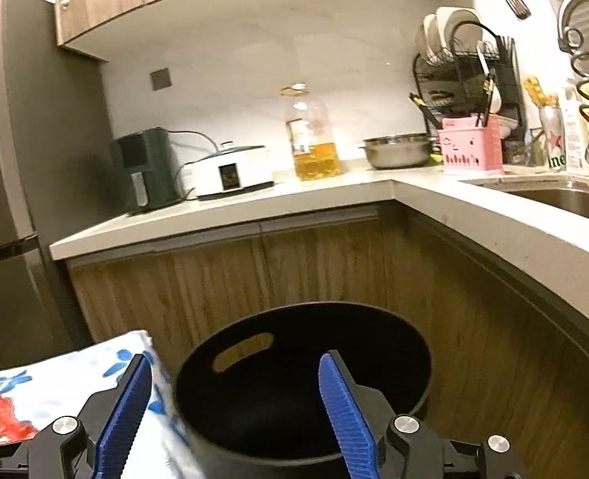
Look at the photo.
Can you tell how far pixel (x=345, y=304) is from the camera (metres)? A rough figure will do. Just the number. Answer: 0.36
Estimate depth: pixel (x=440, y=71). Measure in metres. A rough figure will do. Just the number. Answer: 1.07
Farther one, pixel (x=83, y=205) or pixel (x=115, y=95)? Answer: pixel (x=115, y=95)
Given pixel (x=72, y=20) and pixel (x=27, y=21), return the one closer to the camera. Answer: pixel (x=27, y=21)
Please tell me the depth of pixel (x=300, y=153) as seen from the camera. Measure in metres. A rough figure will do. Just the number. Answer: 1.09
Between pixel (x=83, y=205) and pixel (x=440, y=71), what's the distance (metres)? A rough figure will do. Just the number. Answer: 1.39
